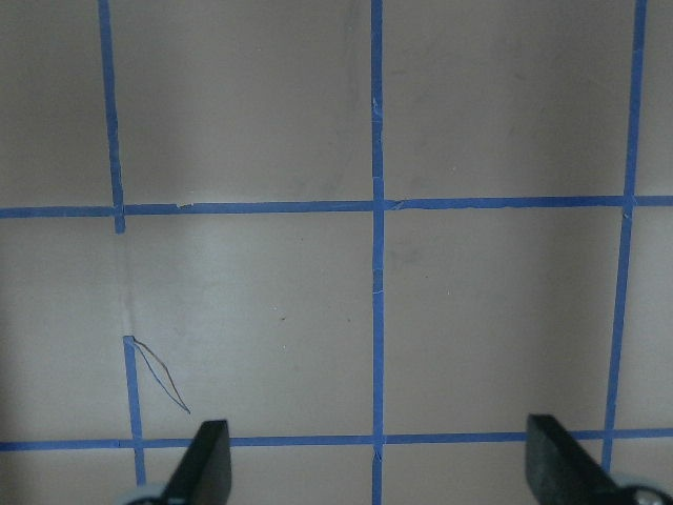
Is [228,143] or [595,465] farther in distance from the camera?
[228,143]

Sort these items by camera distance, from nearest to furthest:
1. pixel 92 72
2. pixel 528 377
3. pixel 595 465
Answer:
pixel 595 465 → pixel 92 72 → pixel 528 377

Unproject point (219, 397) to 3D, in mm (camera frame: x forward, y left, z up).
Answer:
(494, 121, -146)

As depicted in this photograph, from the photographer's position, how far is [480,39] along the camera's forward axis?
439mm

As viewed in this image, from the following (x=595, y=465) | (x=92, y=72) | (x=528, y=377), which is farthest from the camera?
(x=528, y=377)

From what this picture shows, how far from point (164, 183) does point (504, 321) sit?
35.3 centimetres

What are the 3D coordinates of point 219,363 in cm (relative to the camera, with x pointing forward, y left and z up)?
(48.8, 11.9, -11.1)

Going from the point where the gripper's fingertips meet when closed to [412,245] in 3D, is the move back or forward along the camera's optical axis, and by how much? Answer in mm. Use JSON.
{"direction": "forward", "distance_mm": 310}

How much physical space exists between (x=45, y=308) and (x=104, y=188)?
0.134 m

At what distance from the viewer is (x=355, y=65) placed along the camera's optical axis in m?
0.443

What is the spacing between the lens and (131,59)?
17.36 inches

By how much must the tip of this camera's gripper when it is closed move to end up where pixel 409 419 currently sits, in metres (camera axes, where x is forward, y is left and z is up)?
(0.338, -0.060, -0.112)

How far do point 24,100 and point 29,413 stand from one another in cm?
30.9

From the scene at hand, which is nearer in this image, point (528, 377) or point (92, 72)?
point (92, 72)

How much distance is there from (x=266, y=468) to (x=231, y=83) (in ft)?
1.258

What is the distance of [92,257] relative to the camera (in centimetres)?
47.0

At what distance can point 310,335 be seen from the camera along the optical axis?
48.3cm

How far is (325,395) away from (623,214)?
13.32 inches

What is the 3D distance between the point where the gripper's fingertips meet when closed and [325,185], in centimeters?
32.4

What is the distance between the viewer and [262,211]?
46.4 centimetres

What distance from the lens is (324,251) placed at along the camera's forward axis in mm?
470

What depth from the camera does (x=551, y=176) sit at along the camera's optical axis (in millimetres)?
460

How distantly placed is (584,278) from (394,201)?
200mm

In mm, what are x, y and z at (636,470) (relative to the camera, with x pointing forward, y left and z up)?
(509, -312, -229)

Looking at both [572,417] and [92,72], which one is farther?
[572,417]

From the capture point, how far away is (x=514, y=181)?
46.0cm

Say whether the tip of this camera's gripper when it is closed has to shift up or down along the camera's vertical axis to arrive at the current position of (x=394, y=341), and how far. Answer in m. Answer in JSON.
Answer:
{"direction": "down", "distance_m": 0.030}
